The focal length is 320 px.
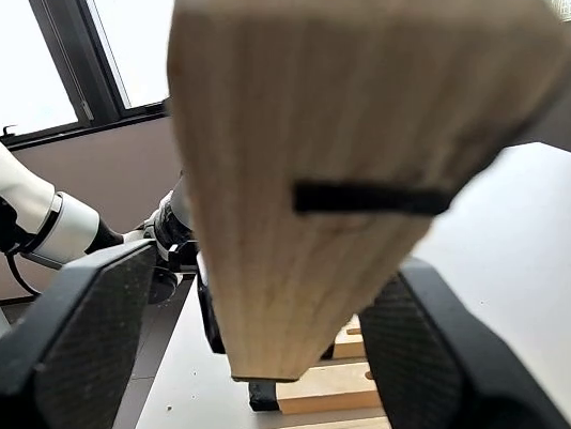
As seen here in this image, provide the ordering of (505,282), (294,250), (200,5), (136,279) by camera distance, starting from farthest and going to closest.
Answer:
(505,282) > (136,279) > (294,250) > (200,5)

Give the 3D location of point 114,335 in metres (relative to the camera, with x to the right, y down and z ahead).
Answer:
(-0.040, 0.028, 0.072)

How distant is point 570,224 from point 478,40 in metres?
0.597

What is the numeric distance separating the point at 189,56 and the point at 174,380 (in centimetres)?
39.8

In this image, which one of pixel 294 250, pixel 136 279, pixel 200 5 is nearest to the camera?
pixel 200 5

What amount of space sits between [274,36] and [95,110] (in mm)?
1603

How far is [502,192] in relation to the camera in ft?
2.040

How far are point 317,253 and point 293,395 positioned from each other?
0.286 m

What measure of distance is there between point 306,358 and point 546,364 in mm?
316

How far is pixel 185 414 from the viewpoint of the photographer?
0.316 m

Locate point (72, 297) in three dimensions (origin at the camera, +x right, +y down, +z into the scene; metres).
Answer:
(-0.042, 0.017, 0.061)

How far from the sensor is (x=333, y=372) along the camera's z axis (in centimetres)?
31.1

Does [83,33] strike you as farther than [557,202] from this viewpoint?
Yes

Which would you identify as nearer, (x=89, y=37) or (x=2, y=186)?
(x=2, y=186)

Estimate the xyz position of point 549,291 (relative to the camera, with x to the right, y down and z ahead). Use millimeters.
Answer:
(299, 88, 386)

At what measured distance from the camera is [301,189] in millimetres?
50

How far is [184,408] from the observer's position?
0.323 m

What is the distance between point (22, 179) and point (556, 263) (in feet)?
1.965

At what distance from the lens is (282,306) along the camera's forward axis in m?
0.082

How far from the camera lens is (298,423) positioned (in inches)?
11.50

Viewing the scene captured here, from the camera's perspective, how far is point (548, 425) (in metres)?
0.043

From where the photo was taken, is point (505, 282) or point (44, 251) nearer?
point (44, 251)

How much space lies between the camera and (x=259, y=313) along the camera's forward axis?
0.086 m
